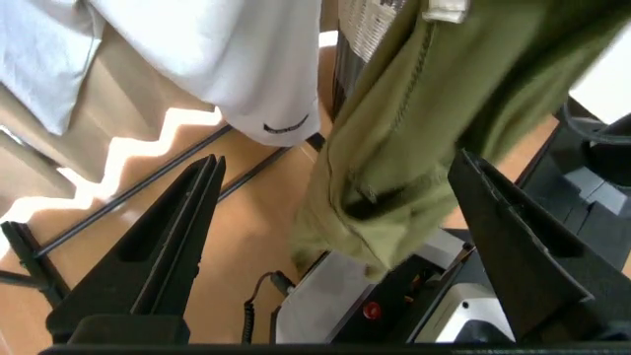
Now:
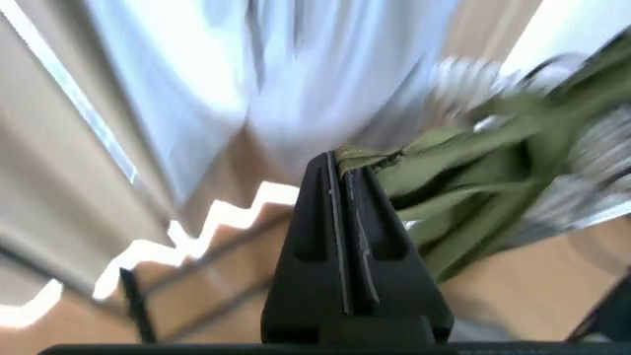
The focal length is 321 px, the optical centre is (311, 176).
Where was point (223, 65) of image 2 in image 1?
out of view
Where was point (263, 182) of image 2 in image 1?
[169, 110]
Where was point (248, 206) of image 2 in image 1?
[156, 138]
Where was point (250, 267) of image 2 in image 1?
hidden
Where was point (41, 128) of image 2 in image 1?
out of view
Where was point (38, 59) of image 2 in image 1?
out of view
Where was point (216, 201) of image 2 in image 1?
[115, 139]
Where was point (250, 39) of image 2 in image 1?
out of view
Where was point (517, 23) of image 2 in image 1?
out of view
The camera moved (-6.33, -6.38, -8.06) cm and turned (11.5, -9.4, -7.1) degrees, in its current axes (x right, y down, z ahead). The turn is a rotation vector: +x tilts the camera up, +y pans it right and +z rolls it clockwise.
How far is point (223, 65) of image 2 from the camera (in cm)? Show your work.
Match in image 1: out of view, so can't triangulate
Depth ≈ 46.1 cm
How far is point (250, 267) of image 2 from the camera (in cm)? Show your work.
Match in image 1: hidden, so can't triangulate
Depth ≈ 96.3 cm
